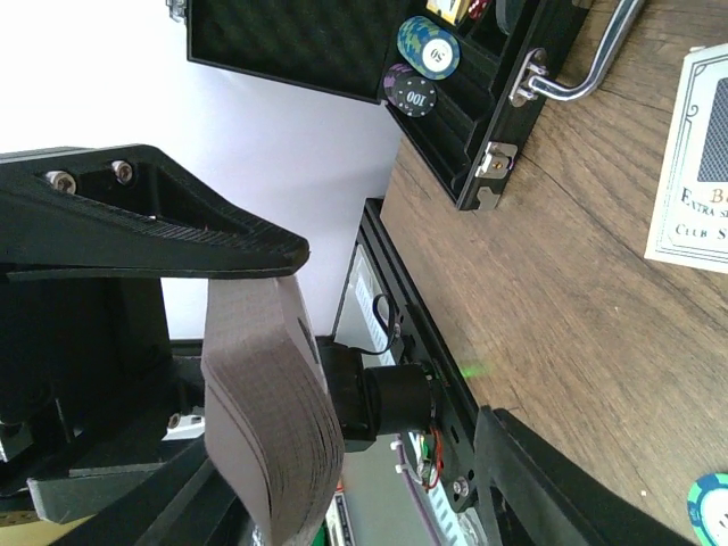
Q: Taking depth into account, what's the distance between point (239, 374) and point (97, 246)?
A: ~5.3cm
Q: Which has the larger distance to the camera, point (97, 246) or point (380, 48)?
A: Point (380, 48)
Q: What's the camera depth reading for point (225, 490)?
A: ~7.4cm
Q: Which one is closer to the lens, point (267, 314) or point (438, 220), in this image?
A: Point (267, 314)
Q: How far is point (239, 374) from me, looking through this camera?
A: ~7.8cm
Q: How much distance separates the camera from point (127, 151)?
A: ~13.5cm
